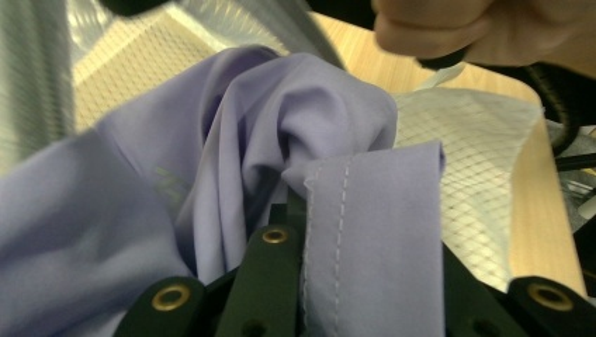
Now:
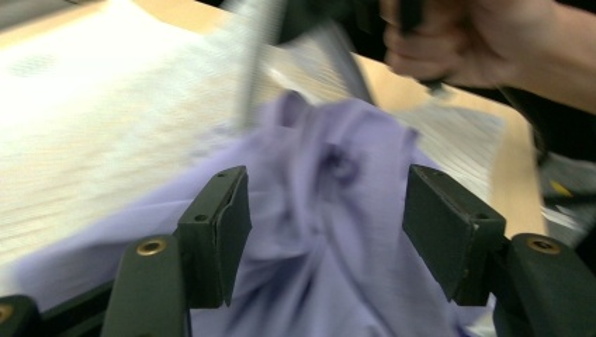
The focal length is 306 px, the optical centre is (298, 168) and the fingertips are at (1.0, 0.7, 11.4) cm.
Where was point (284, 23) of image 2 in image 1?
out of view
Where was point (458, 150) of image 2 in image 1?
[470, 149]
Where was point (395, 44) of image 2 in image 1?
[385, 4]
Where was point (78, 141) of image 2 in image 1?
out of view
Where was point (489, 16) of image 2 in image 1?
out of view
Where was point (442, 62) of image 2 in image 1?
[457, 29]
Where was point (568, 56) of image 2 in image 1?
out of view
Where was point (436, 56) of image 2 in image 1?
[451, 22]
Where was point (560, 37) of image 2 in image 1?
out of view
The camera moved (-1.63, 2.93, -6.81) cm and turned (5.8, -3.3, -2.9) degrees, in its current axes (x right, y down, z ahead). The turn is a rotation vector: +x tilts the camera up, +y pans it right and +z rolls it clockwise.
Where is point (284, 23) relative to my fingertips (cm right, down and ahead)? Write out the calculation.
Same point in image 1: out of view, so can't triangulate
Depth by eye ~ 14.8 cm
Right of the camera = (x - centre x) * depth / focal length = (284 - 298) * 14.8 / 306 = -0.7 cm
Down from the camera = (y - centre y) * depth / focal length = (23 - 168) * 14.8 / 306 = -7.0 cm
Offset = (right, down, depth) - fingertips = (-0.7, -7.0, 14.8) - (1.0, 0.7, 11.4) = (-1.7, -7.7, 3.4) cm
Between the fingers? no
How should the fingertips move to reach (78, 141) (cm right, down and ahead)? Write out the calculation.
Same point in image 1: out of view, so can't triangulate
Depth by eye ~ 25.4 cm
Right of the camera ~ -18.5 cm
Down from the camera ~ -2.3 cm
Offset = (right, down, depth) - fingertips = (-18.5, -2.3, 25.4) - (1.0, 0.7, 11.4) = (-19.5, -3.0, 14.0) cm
Between the fingers? no
